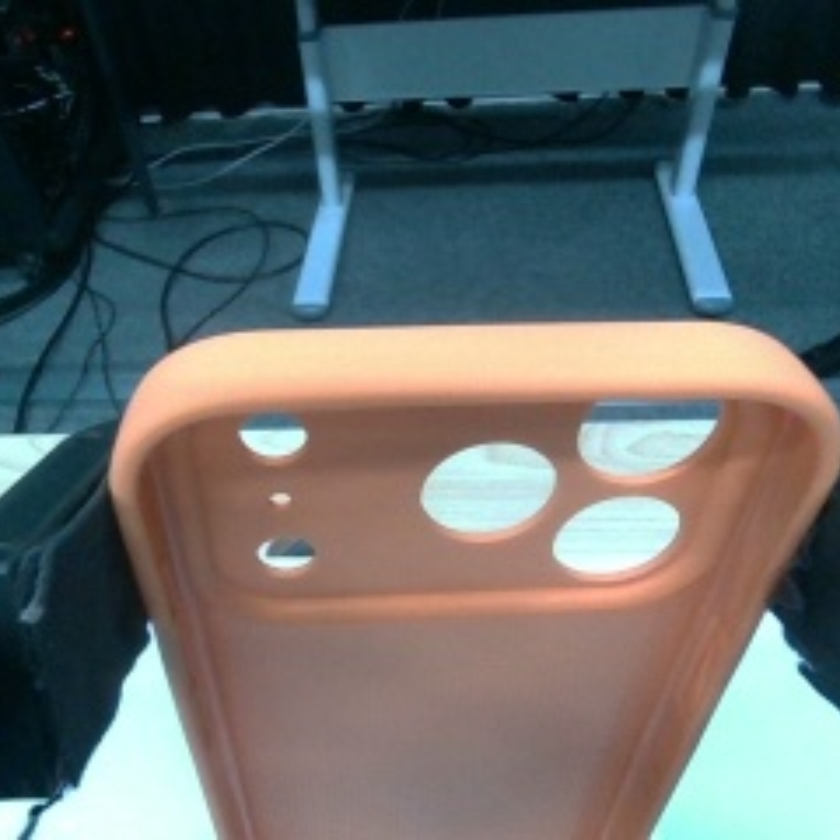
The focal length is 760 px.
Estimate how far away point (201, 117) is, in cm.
206.3
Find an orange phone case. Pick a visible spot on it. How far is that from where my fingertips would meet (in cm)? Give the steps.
Where the fingertips would meet: at (440, 462), depth ≈ 11.2 cm
Orange phone case: at (439, 684), depth ≈ 10.1 cm
Ahead = object depth - fingertip depth = 10.1 - 11.2 = -1.1 cm
Right of the fingertips ≈ -0.1 cm
Down from the fingertips ≈ 2.9 cm
Straight-line distance = sqrt(ahead^2 + right^2 + down^2) = sqrt((-1.1)^2 + (-0.1)^2 + 2.9^2) = 3.1 cm
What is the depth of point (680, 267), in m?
1.469
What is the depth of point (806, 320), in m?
1.364
